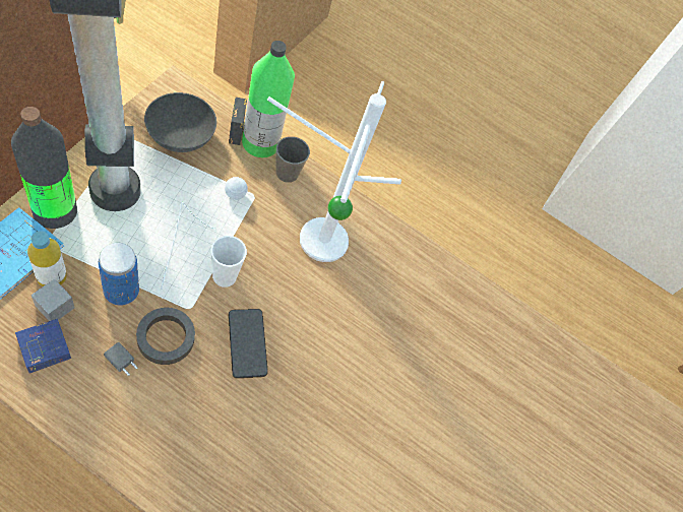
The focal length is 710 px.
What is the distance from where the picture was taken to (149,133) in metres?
1.53

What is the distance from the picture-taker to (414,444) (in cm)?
138.5

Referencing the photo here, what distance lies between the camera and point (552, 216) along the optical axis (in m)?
2.71

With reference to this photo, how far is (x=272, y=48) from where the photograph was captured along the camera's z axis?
1385 millimetres

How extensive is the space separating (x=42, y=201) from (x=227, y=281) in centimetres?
38.6

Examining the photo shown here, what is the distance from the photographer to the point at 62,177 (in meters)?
1.32

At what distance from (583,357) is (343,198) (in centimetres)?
77.8

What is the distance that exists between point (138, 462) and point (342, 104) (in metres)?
1.82

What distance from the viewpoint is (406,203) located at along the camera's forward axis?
2591mm

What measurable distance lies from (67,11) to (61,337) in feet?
2.04

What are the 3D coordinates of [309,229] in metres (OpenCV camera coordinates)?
(-0.071, -0.060, 1.555)

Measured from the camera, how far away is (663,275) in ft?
8.56

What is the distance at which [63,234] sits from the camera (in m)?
1.44

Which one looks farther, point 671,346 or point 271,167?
point 671,346

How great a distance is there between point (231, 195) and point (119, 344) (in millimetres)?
403

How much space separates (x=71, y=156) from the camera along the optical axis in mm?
1529

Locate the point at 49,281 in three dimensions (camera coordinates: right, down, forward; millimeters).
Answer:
(-563, 50, 1353)

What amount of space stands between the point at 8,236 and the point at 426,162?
167.1cm

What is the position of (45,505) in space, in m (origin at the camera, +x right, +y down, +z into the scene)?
(-0.785, 0.661, 1.862)
